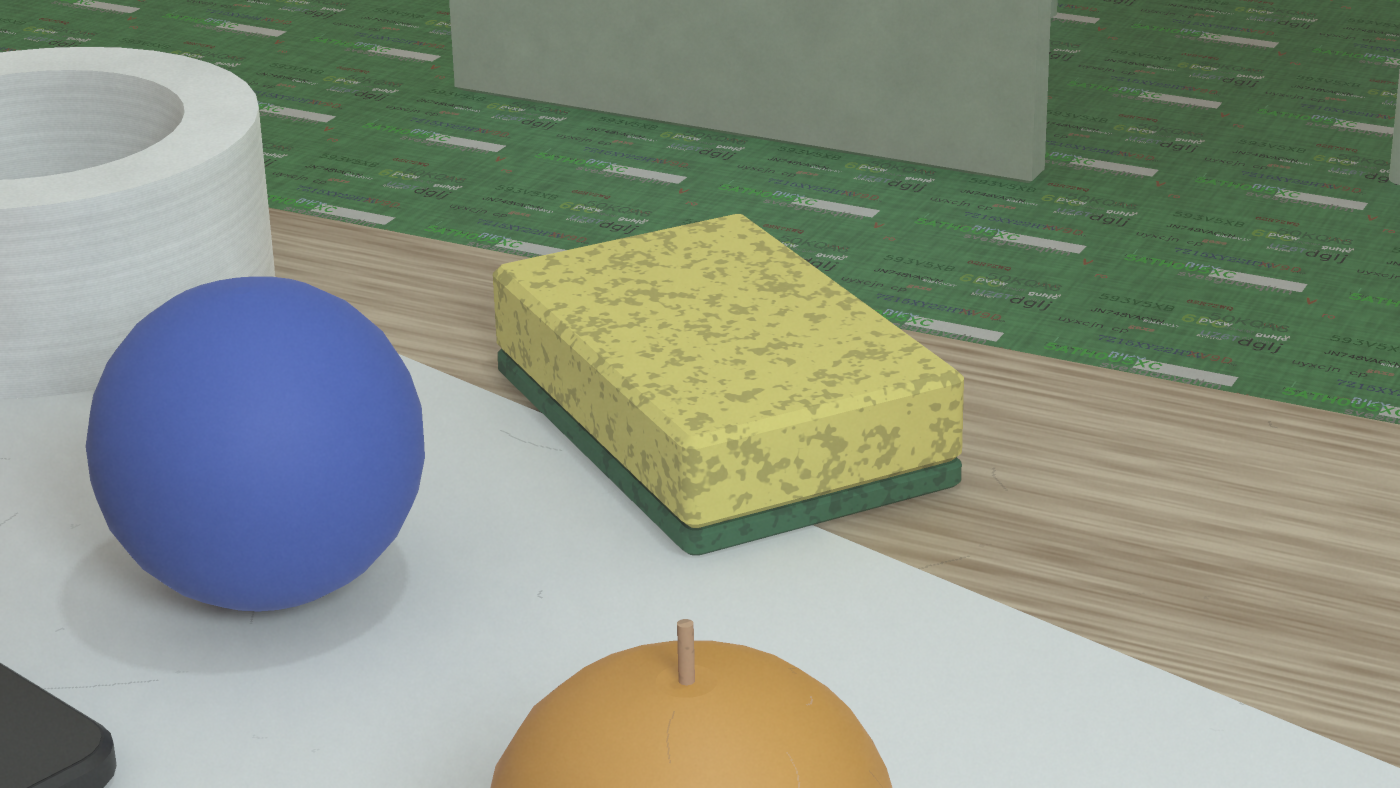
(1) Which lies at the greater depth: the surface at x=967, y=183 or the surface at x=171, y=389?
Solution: The surface at x=967, y=183 is farther.
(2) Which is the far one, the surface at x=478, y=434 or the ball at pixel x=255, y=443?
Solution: It would be the surface at x=478, y=434.
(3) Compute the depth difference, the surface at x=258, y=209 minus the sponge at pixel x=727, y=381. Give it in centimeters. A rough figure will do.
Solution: The gap is 9 cm.
